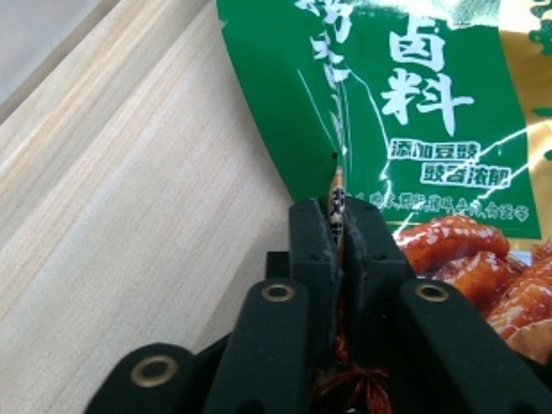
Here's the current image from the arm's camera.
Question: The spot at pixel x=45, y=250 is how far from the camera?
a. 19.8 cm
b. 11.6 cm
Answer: b.

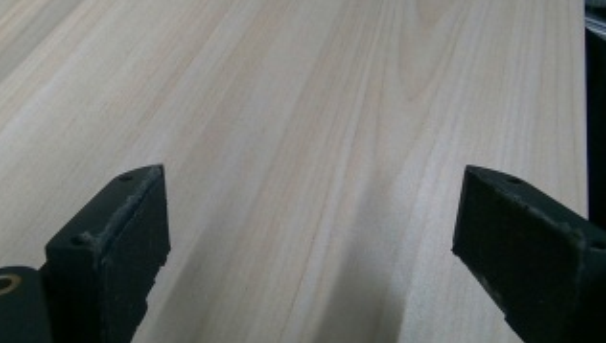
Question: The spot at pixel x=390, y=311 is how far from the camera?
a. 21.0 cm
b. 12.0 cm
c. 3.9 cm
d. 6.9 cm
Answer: b.

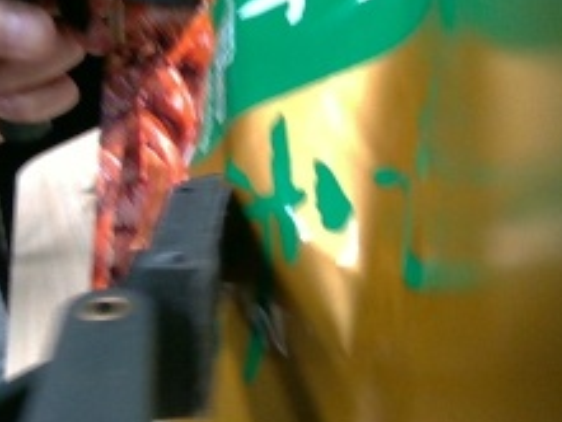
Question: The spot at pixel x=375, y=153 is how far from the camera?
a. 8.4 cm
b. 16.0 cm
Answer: a.

